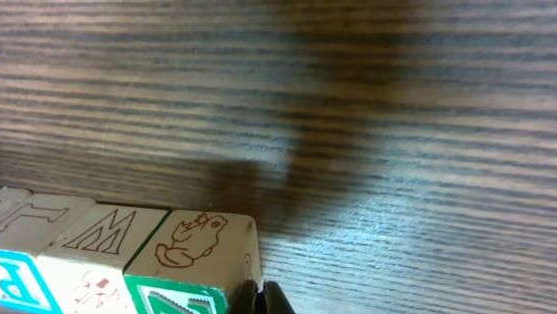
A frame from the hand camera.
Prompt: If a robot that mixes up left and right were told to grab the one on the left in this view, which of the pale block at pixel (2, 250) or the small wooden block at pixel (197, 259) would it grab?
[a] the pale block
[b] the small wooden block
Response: [b] the small wooden block

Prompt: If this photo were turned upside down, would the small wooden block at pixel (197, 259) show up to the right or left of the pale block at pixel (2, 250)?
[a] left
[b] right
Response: [a] left

